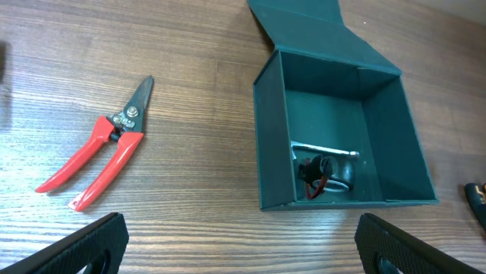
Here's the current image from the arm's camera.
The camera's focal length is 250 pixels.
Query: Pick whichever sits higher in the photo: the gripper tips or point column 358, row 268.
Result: In the photo, the gripper tips appear higher than point column 358, row 268.
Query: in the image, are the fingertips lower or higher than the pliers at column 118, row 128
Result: In the image, the fingertips appear lower than the pliers at column 118, row 128.
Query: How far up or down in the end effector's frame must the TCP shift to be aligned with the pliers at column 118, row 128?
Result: It's 38 millimetres down.
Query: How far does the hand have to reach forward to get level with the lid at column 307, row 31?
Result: Close to 330 millimetres.
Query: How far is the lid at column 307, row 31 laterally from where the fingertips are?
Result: Looks like 97 millimetres to the right.
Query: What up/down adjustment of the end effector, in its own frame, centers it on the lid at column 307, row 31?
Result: Move 53 millimetres up.
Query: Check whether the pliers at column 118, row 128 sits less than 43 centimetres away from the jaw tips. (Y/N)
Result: Y
